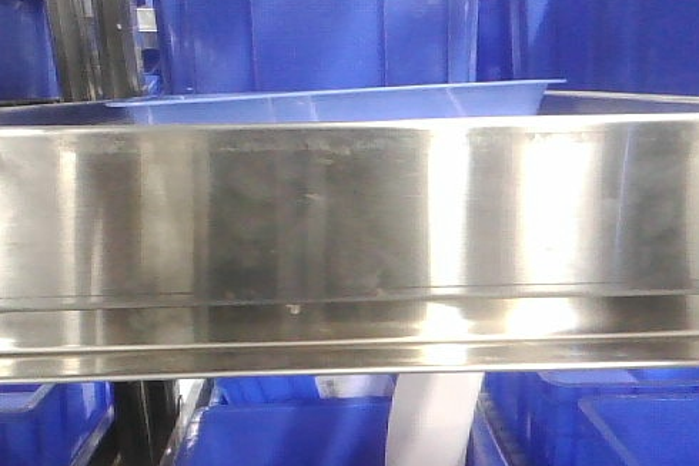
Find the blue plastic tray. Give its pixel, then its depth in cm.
(498, 96), 50.0 cm
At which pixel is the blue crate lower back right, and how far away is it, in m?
(547, 404), 0.993 m
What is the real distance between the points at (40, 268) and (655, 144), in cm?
23.5
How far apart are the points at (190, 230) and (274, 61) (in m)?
0.522
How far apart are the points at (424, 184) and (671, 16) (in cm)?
49.9
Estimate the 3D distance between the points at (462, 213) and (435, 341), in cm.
6.9
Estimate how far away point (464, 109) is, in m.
0.501
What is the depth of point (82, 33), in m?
0.981
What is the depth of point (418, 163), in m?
0.259
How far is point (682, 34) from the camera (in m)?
0.610
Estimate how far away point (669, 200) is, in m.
0.265
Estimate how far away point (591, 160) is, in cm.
26.2
